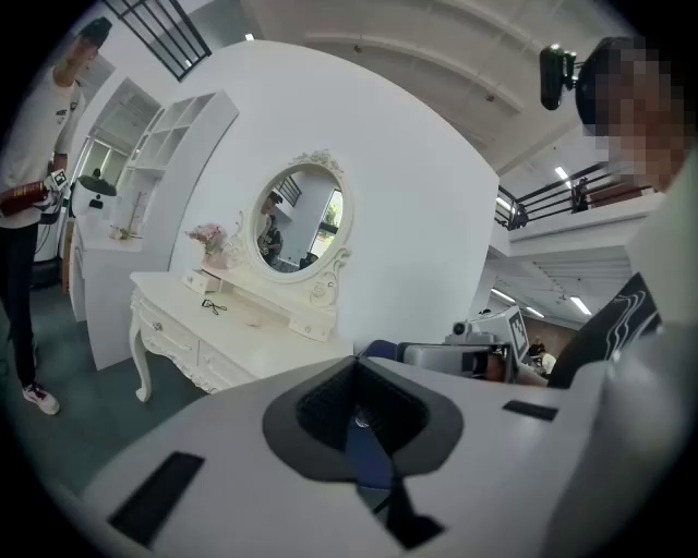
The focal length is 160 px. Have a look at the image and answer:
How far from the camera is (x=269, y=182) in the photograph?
74.1cm

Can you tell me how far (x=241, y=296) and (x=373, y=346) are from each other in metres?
0.712

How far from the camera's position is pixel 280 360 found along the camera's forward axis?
444mm

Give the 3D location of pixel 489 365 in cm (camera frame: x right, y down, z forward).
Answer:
(15.9, 10.2, 14.4)

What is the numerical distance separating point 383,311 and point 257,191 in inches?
35.26

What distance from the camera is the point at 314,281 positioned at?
2.503ft

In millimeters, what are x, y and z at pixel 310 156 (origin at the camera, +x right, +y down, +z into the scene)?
(-211, -625, 717)

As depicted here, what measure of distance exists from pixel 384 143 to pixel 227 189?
0.934m

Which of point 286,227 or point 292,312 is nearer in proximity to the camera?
point 292,312

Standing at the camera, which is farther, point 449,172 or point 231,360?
point 449,172

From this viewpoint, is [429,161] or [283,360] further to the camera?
[429,161]

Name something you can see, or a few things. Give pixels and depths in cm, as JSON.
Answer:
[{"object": "curler", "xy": [215, 307], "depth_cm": 53.2}]

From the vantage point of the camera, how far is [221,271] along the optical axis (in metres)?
0.697

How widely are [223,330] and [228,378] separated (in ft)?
0.497

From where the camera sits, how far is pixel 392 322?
0.787 meters

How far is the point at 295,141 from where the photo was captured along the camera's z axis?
72.9 centimetres

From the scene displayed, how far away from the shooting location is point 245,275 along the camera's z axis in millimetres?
766

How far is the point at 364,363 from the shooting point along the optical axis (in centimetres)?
10.3
